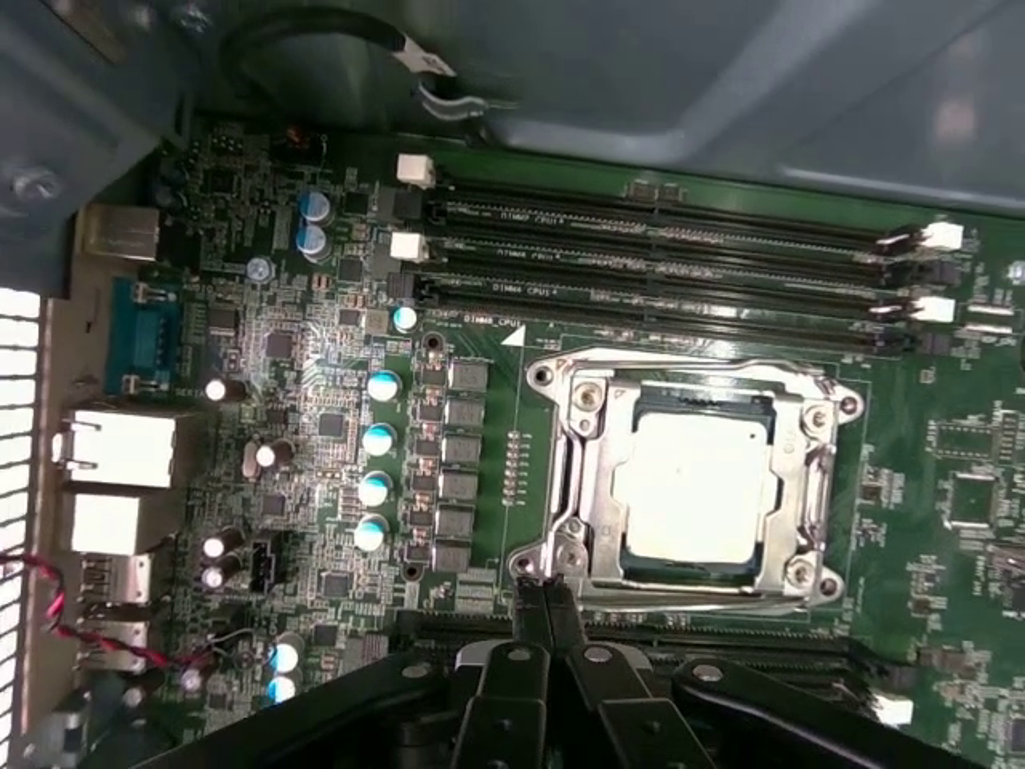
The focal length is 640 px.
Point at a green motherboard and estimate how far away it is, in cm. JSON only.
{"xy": [322, 402], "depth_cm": 18.3}
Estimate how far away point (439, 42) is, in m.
0.138
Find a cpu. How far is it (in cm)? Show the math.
Position in the image: (692, 486)
Edges: (688, 560), (699, 415)
Apparent size = sqrt((699 - 688)**2 + (560 - 415)**2) = 145 px
Actual size ~ 4.3 cm
Distance = focal length * actual size / apparent size = 640 * 4.3 / 145 = 19.0 cm
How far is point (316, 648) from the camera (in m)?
0.185
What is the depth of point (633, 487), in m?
0.183
